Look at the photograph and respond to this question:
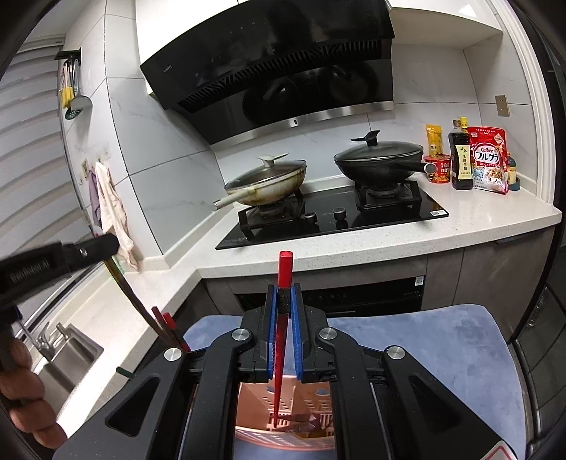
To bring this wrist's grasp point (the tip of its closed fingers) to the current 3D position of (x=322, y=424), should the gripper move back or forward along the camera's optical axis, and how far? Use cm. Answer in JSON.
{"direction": "forward", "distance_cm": 8.6}

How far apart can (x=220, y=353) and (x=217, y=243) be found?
76.1cm

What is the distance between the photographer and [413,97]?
72.5 centimetres

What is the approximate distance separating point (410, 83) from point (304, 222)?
32.85 inches

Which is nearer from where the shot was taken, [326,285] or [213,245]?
[326,285]

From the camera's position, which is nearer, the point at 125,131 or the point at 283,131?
the point at 125,131

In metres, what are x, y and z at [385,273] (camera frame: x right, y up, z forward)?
(0.264, -0.093, 0.530)

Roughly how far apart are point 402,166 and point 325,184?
54.2 centimetres

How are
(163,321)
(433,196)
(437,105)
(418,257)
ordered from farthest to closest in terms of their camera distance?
(437,105) > (433,196) > (418,257) > (163,321)

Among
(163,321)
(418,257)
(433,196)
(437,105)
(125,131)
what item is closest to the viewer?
(163,321)

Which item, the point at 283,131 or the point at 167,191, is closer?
the point at 167,191

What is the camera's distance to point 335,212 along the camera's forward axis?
2.090 feet

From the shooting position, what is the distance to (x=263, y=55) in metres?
0.529

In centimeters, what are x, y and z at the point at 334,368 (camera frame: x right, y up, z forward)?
(1.6, -4.3, 6.2)

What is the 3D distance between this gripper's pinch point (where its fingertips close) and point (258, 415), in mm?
221

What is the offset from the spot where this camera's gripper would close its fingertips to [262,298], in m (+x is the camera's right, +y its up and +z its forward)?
(-0.071, -0.153, 0.542)

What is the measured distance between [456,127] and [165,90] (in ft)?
3.634

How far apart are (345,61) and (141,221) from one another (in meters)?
0.933

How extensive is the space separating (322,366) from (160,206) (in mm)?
800

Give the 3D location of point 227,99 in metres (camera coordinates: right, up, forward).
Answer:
(-0.239, 0.577, 0.763)

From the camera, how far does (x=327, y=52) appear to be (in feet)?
1.832

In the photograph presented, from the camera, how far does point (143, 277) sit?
0.694 m

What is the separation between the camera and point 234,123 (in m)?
0.876

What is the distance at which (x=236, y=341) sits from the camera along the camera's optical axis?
72 mm

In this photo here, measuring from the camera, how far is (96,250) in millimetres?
109

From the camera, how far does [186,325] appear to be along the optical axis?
1.848ft

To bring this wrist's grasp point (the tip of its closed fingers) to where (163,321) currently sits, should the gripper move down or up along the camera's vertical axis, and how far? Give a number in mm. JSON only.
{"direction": "down", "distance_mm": 56}
